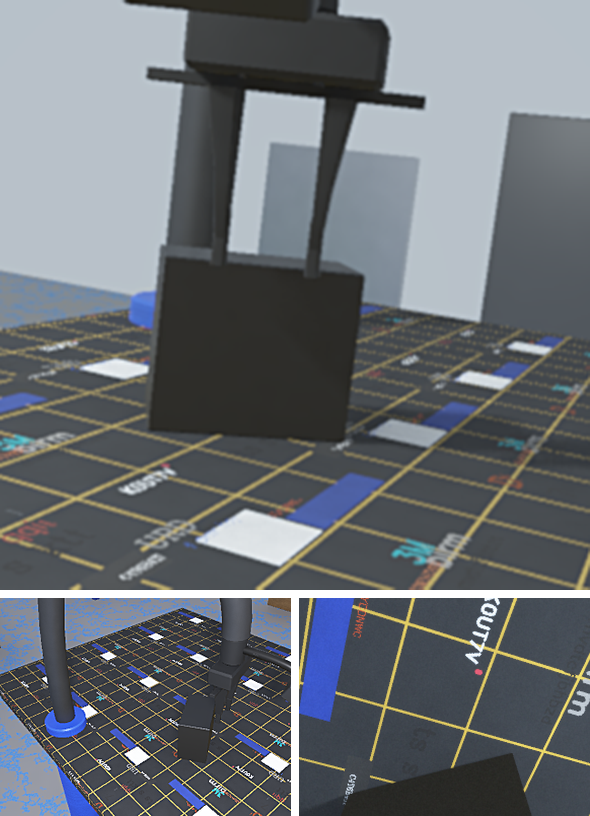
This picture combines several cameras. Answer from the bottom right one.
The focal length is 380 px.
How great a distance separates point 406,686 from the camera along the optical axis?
0.652ft

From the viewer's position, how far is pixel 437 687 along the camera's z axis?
0.652 ft

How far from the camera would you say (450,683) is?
0.649ft

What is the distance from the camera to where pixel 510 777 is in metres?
0.19

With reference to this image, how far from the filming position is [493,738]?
0.21 metres

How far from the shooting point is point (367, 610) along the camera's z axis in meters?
0.18
